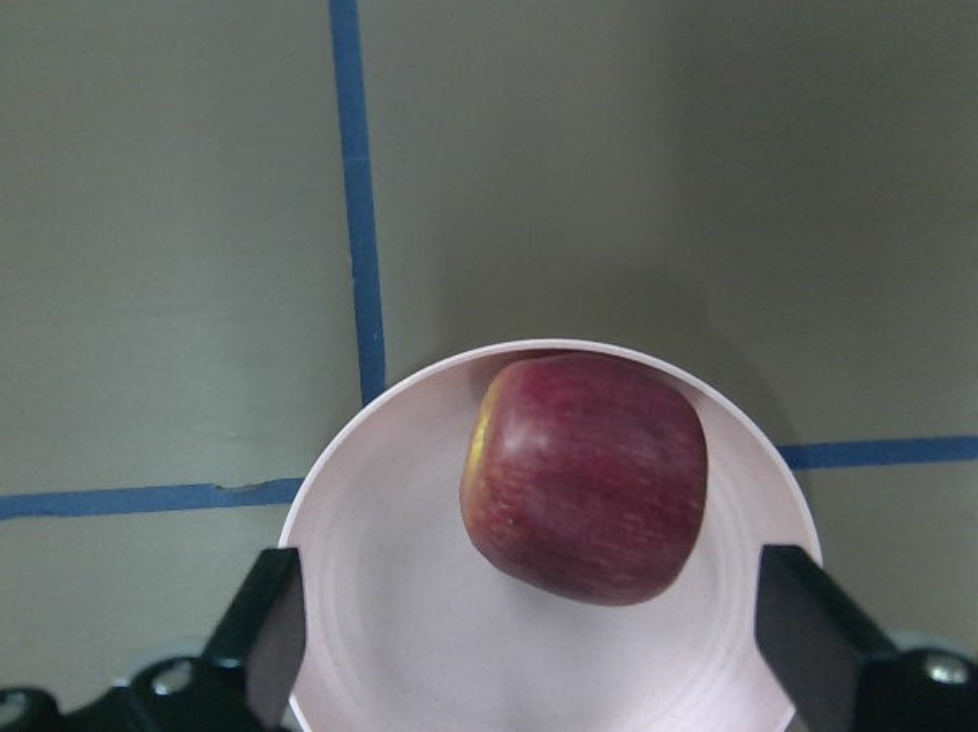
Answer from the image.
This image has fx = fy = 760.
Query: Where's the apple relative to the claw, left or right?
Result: Pretty sure it's right.
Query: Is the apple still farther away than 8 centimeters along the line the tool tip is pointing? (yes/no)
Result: No.
